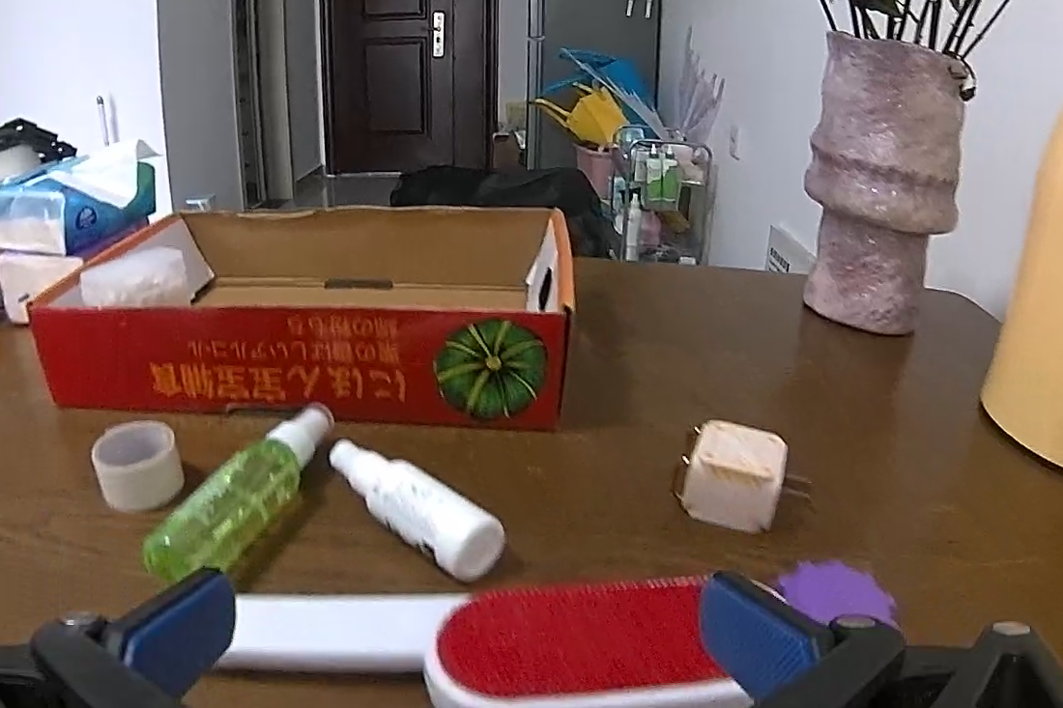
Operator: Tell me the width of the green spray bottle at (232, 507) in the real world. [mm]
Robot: roughly 36 mm
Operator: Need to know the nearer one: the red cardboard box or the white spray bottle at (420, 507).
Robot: the white spray bottle
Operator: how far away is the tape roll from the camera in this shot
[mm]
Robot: roughly 319 mm
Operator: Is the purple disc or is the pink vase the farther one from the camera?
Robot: the pink vase
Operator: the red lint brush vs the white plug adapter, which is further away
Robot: the white plug adapter
